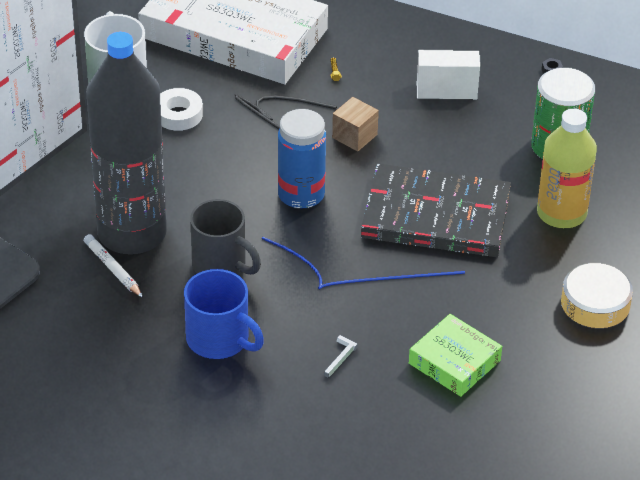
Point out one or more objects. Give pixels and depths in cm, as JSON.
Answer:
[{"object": "can", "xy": [596, 295], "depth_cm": 260.8}]

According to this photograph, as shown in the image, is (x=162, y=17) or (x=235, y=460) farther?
(x=162, y=17)

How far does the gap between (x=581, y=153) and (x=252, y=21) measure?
548mm

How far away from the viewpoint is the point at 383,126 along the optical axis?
9.428ft

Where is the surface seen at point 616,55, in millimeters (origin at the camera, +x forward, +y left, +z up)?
(3230, -446, 278)

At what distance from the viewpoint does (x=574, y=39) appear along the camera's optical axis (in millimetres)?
3243

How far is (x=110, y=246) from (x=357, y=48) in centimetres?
51.1

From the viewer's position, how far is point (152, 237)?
2.689m

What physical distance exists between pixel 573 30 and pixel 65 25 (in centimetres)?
93.7

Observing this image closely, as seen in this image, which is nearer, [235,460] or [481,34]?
[235,460]

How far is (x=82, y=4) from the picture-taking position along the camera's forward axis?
3.048 metres

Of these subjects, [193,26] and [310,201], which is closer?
[310,201]

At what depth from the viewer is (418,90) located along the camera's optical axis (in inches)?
114.35

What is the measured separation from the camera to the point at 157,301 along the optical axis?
2.638 metres

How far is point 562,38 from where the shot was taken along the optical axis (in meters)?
3.251

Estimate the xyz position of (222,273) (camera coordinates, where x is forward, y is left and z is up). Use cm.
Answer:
(257.2, 11.7, -4.0)

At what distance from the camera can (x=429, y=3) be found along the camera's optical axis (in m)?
3.313

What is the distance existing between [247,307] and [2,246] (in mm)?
346
